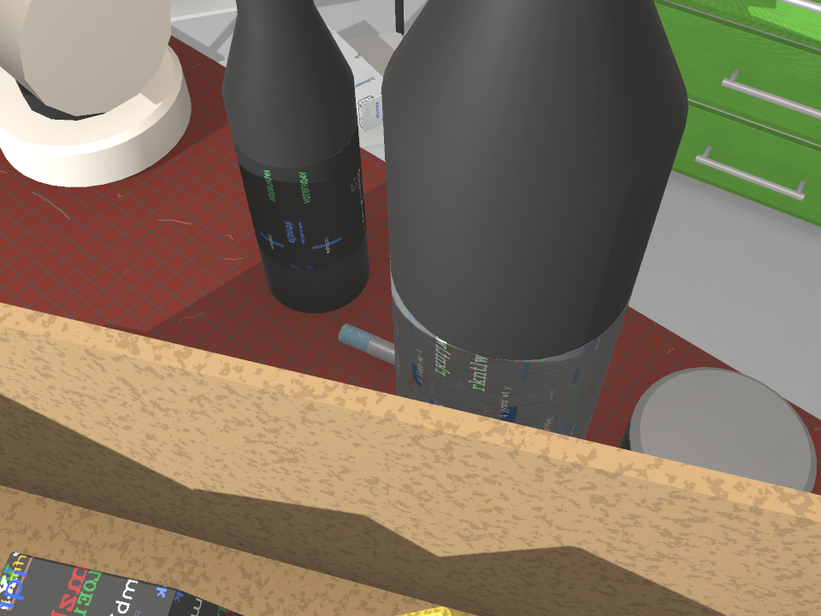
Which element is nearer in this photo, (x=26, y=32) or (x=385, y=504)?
(x=385, y=504)

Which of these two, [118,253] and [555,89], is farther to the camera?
[118,253]

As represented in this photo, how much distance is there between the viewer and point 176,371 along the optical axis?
10.92 inches

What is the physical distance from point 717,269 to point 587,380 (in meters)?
1.101

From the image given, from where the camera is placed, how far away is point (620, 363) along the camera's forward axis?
47.3 cm

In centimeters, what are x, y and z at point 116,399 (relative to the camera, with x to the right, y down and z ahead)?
(-10.3, 3.2, 30.8)

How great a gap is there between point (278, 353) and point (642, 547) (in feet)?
0.812

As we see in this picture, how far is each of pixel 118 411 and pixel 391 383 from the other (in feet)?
0.585

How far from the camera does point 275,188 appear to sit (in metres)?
0.413

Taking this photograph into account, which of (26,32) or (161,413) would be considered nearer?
(161,413)

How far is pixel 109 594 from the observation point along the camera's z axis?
0.295m

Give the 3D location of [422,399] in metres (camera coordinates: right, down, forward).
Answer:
(0.004, 0.035, 0.343)

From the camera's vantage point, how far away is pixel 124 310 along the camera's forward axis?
0.497 meters

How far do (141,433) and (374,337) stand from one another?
169mm

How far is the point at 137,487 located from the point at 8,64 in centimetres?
25.0

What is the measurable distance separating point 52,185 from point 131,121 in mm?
66

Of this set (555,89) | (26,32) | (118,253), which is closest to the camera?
(555,89)

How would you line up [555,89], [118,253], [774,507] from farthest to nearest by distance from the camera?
[118,253] > [774,507] > [555,89]

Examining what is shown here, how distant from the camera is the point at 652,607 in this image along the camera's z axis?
329 mm

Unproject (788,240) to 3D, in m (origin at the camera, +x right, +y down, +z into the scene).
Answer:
(0.589, -0.105, 1.372)

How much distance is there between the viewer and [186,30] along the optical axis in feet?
5.559

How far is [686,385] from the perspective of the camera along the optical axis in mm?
424

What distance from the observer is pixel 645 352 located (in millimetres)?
477
